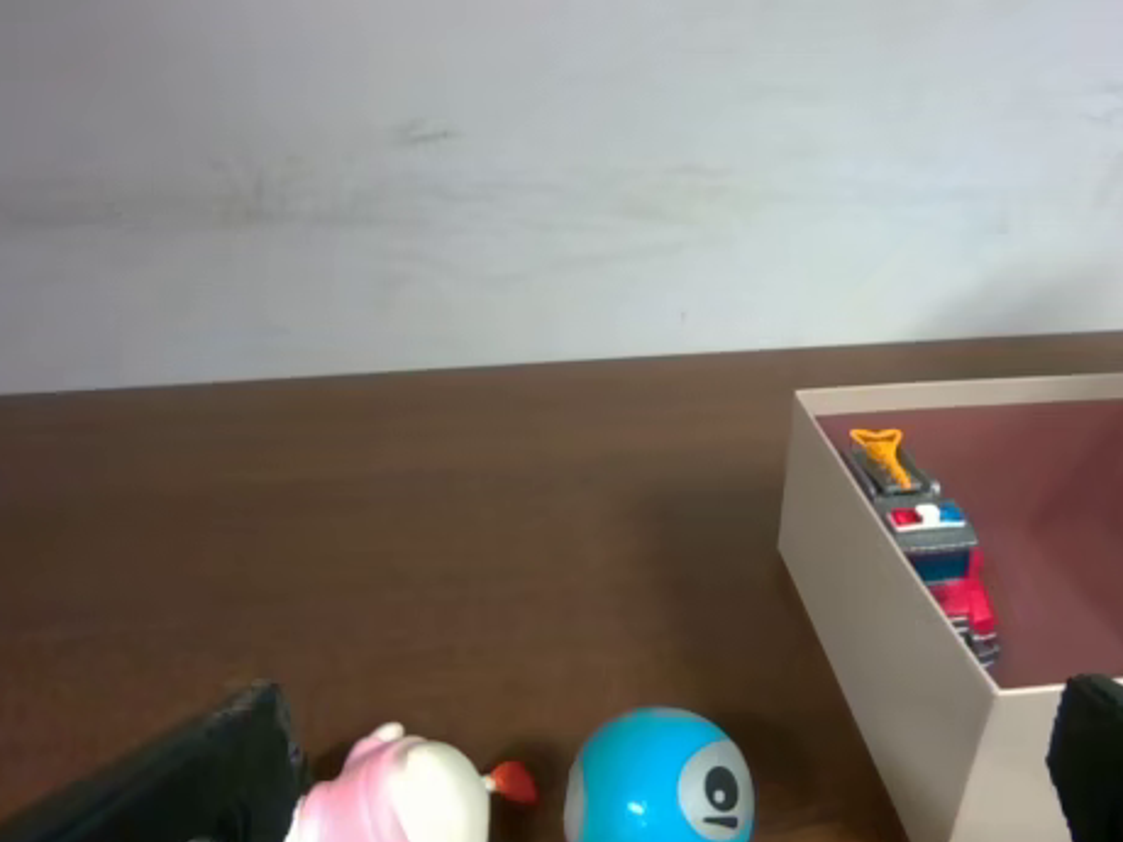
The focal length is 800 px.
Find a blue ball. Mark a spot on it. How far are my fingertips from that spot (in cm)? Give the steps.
Where the fingertips would meet: pixel (675, 721), depth ≈ 9.5 cm
Blue ball: pixel (662, 801), depth ≈ 22.4 cm
Forward = object depth - fingertip depth = 22.4 - 9.5 = 12.9 cm
Right of the fingertips ≈ -0.5 cm
Down from the fingertips ≈ 6.9 cm
Straight-line distance = √(forward² + right² + down²) = √(12.9² + (-0.5)² + 6.9²) = 14.6 cm
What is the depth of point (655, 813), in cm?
22.3
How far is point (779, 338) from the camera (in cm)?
65.9
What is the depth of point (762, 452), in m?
0.508
